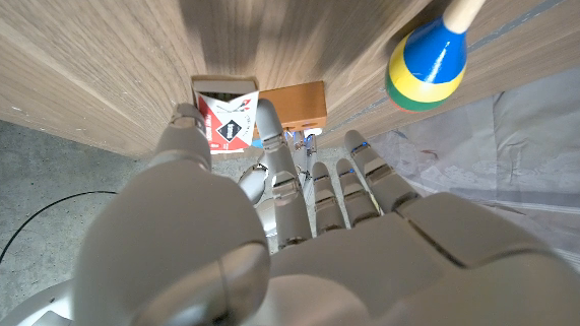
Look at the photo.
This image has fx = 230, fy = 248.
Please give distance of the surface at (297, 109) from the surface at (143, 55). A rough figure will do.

15 cm

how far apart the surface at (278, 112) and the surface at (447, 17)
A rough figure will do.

17 cm

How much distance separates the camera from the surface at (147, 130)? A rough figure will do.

36 cm

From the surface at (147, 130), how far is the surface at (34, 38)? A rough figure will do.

23 cm

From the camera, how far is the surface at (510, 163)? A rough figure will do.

41 cm

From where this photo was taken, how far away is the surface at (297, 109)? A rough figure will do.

26 cm

